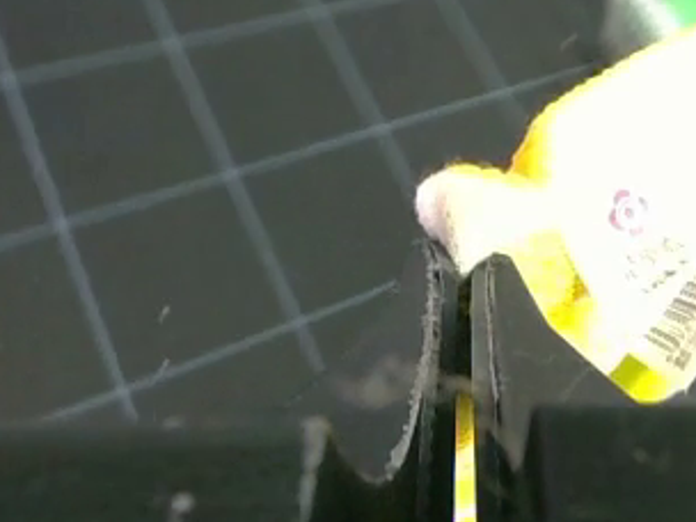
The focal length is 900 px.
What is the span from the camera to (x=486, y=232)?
0.139 m

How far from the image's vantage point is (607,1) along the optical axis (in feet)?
2.379

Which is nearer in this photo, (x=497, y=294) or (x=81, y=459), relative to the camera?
(x=81, y=459)

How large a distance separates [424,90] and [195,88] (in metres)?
0.161

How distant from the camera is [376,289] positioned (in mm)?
577

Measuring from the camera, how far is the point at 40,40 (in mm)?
607

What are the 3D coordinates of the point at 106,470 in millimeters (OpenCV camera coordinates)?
(-9, 7, 35)

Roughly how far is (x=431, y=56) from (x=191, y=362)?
0.286 m

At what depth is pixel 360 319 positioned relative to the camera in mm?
567

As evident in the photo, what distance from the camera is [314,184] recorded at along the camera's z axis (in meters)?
0.600

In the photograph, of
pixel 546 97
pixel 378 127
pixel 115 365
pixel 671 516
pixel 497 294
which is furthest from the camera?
pixel 546 97

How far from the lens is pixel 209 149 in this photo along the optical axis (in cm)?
59.6

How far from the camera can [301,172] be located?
23.66 inches

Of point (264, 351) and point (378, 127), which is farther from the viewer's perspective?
point (378, 127)

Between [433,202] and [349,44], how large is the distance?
0.529m

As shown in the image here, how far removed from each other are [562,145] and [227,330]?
16.46 inches

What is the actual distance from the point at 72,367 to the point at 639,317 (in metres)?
0.417

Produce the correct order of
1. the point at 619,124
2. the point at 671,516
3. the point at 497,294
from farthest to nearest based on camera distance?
1. the point at 619,124
2. the point at 497,294
3. the point at 671,516

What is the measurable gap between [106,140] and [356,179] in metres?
0.158

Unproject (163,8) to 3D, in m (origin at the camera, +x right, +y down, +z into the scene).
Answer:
(-0.128, -0.177, 0.636)

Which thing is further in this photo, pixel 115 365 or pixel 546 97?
pixel 546 97

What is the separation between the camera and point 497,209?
5.56 inches

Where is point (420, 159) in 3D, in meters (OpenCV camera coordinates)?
(0.051, -0.071, 0.623)
